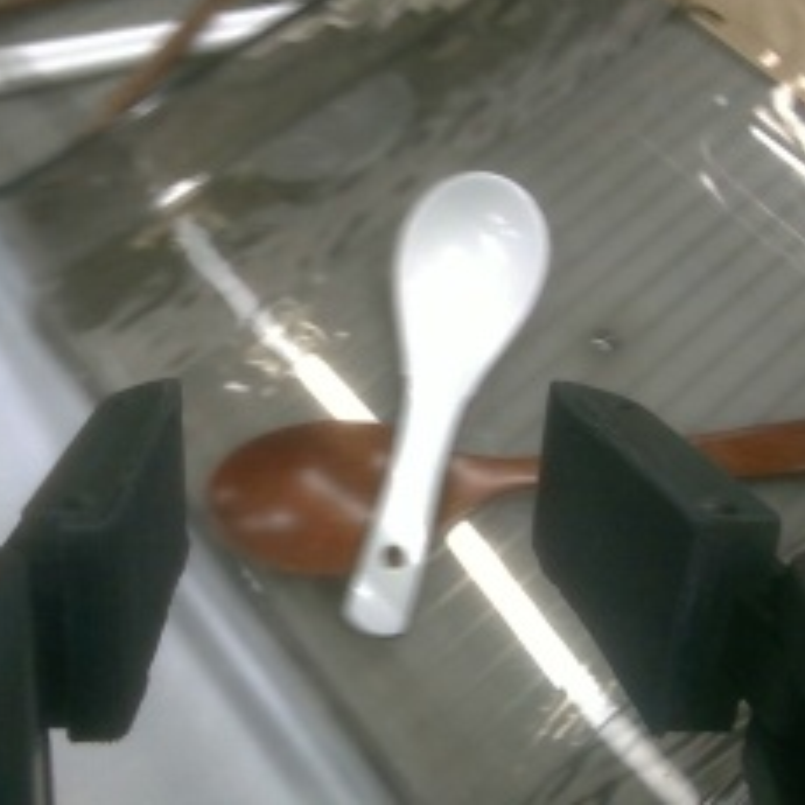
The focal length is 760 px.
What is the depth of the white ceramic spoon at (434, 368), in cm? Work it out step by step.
True size ≈ 13.4 cm
Edges: (350, 623), (498, 178)
Apparent size = sqrt((498 - 350)^2 + (623 - 178)^2) = 469 px
Depth = focal length * true size / apparent size = 760 * 13.4 / 469 = 21.7 cm
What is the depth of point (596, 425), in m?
0.087
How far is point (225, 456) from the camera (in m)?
0.223
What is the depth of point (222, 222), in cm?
25.3
